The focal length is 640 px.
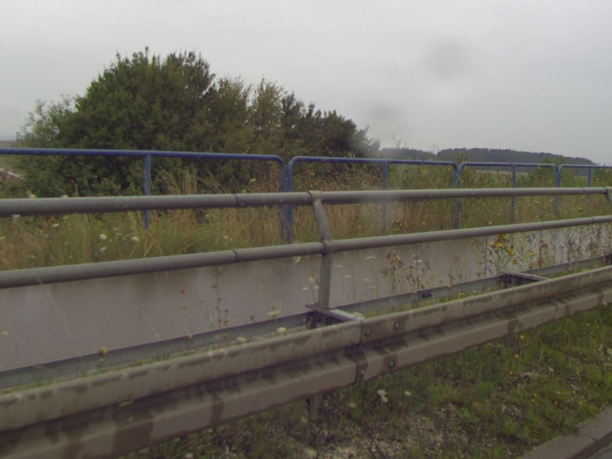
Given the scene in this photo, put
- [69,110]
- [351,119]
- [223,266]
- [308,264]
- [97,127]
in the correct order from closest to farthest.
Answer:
[223,266] < [308,264] < [97,127] < [69,110] < [351,119]

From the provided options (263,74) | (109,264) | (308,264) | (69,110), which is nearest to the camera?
(109,264)

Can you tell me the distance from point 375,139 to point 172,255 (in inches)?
1351

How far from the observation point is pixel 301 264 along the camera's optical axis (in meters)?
7.34

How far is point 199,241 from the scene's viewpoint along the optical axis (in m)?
7.27

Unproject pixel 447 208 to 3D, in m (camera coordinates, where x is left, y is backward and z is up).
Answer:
(-2.39, -11.17, 0.36)

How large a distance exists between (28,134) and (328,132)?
682 inches

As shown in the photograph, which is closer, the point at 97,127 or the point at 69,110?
the point at 97,127

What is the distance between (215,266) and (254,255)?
0.77 meters

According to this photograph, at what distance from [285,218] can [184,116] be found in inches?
973

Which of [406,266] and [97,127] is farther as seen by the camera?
[97,127]

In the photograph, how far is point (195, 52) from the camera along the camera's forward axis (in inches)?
1349

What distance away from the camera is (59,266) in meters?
5.99

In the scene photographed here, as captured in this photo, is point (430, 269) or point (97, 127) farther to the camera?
point (97, 127)

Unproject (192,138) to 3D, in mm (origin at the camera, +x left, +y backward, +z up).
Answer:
(5429, -30208, 4203)

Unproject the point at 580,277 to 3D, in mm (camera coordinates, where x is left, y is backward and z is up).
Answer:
(-2738, -6755, -444)

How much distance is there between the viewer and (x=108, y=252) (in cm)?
678

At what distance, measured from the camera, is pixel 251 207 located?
8.00 metres

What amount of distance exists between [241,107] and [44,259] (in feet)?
95.6

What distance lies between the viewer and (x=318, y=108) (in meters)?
35.2

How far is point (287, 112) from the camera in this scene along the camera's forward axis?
36.5m

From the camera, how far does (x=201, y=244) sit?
7399mm

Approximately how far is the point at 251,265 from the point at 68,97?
79.8 ft
